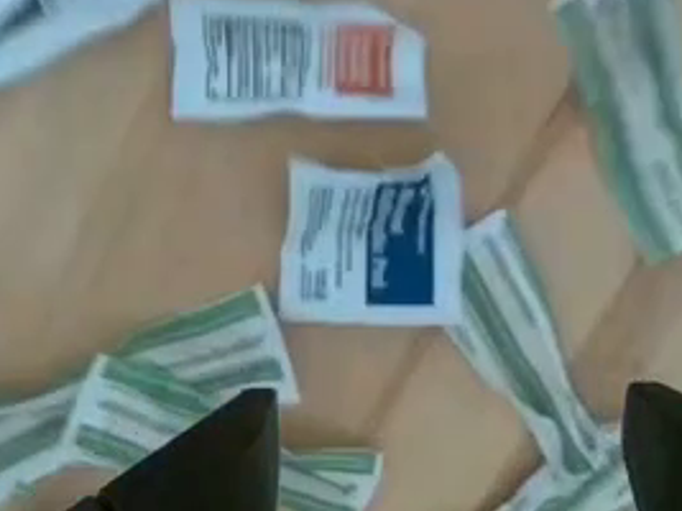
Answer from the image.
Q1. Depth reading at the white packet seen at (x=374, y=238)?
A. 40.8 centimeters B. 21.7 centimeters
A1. B

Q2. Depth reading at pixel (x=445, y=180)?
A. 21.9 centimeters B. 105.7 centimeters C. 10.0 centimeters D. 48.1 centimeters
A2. A

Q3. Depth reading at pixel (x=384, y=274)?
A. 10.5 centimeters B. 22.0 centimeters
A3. B

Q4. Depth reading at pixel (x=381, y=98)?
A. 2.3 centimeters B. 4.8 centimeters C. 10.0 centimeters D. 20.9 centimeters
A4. D

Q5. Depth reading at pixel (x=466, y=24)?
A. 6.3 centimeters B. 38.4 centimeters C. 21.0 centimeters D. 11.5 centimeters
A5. C

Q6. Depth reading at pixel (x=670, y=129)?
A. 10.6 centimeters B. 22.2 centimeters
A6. B

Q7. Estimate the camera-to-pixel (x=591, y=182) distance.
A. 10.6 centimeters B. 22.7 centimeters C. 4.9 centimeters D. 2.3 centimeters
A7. B

